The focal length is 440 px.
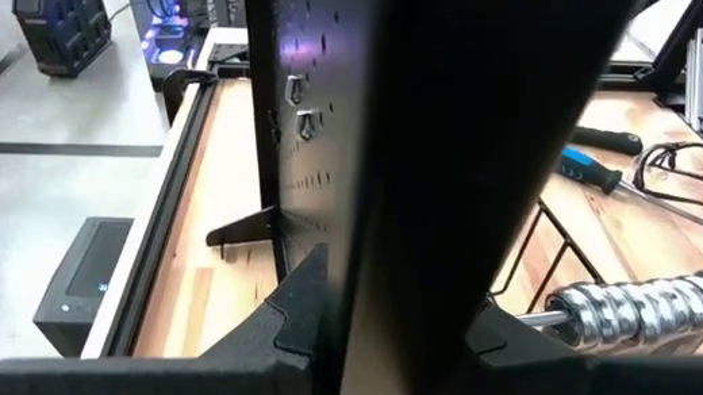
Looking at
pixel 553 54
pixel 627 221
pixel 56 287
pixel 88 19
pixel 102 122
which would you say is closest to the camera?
pixel 553 54

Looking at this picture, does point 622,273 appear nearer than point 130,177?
Yes

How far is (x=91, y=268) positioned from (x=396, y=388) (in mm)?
851

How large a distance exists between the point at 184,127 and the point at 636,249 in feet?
1.825

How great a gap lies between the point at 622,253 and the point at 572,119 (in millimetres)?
530

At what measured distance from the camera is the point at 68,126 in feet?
5.887

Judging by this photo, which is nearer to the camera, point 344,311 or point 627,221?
point 344,311

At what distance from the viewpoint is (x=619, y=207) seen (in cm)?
54.5

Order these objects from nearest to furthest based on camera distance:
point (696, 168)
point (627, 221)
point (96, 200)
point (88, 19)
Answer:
point (627, 221) → point (696, 168) → point (96, 200) → point (88, 19)

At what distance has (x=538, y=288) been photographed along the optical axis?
1.481ft

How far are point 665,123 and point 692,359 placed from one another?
2.642 feet

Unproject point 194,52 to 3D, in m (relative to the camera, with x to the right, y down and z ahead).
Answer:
(-0.739, -0.680, 1.999)

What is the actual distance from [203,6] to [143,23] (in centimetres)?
30.7

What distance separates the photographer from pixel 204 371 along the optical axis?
0.113 ft

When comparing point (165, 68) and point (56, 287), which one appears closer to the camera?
point (56, 287)

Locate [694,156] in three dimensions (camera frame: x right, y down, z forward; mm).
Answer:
(477, -58, 632)

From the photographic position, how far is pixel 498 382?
2.06 inches

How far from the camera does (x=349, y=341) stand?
65 millimetres

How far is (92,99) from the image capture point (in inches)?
76.66

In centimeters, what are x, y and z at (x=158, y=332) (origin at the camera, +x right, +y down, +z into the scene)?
(-17.0, 11.9, 37.8)

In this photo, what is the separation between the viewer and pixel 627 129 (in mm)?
676

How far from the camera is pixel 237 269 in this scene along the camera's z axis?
0.432 meters

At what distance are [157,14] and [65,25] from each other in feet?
1.682
